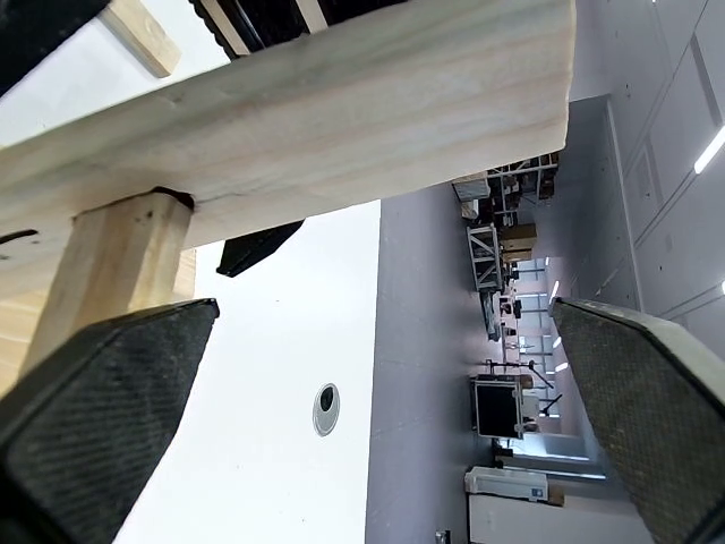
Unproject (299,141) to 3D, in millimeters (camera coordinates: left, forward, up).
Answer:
(18, 82, 35)

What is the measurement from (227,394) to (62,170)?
8.29 inches

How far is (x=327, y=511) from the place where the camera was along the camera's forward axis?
38.5 centimetres

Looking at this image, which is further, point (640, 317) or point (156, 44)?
point (156, 44)

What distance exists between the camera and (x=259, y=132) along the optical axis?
0.262 ft

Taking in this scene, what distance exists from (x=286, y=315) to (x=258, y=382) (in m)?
0.068

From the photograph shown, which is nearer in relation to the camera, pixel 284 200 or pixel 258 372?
pixel 284 200

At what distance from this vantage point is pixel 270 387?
0.310 m

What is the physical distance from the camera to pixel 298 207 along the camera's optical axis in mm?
110

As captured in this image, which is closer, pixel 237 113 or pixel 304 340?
pixel 237 113

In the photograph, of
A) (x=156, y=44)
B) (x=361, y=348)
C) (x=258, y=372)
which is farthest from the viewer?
(x=361, y=348)

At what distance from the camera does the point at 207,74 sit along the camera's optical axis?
3.13 inches

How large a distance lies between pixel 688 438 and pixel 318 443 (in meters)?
0.365

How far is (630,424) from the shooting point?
0.225ft

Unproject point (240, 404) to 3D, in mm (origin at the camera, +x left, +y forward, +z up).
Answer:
(108, 278, -92)

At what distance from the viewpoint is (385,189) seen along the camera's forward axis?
0.352 feet

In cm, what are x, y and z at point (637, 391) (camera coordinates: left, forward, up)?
(-5.0, 6.6, -2.0)

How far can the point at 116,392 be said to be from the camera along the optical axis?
0.062 metres

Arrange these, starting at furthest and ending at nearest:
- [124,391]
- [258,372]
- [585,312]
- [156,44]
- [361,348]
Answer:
1. [361,348]
2. [258,372]
3. [156,44]
4. [585,312]
5. [124,391]

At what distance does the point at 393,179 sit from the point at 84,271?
85 mm

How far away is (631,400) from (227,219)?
118 millimetres

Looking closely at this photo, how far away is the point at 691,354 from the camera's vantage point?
0.200ft

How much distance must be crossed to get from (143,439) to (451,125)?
9.5 cm
